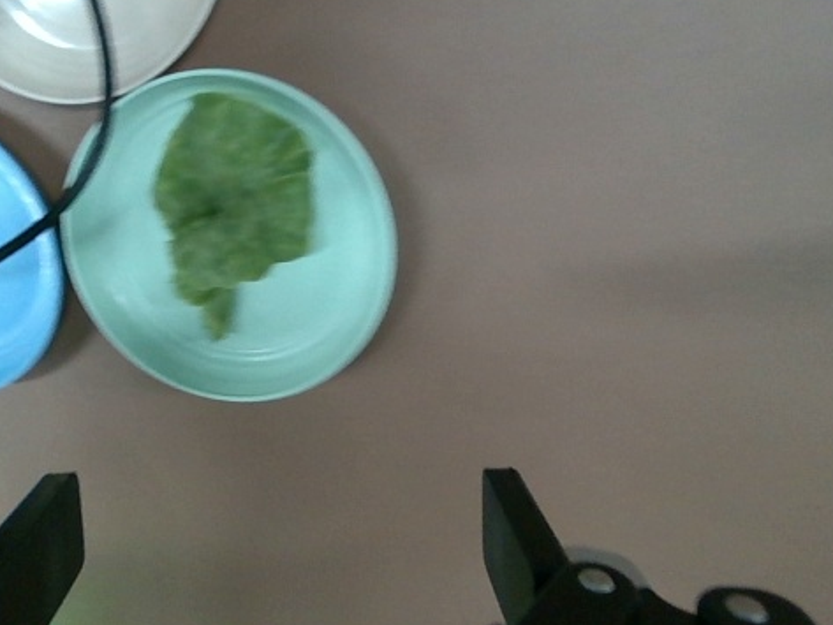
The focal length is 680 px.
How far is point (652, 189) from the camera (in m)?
0.357
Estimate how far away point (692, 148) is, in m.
0.347
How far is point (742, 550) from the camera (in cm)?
38.7
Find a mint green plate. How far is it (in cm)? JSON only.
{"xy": [307, 319], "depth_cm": 39.8}
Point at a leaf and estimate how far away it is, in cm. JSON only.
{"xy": [231, 178], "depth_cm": 37.8}
